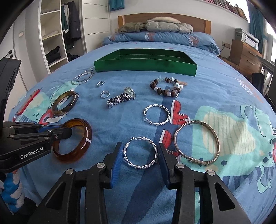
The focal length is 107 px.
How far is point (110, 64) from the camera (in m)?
0.271
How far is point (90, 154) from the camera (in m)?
0.116
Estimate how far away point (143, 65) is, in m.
0.257
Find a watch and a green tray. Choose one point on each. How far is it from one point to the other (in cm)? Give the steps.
Watch: at (120, 99), depth ≈ 18.1 cm
Green tray: at (145, 66), depth ≈ 25.9 cm
Gap across the image ≈ 11.3 cm
Depth gap = 25.9 − 18.1 = 7.8 cm
Total distance = √(gap across the image² + depth gap²) = √(11.3² + 7.8²) = 13.7 cm
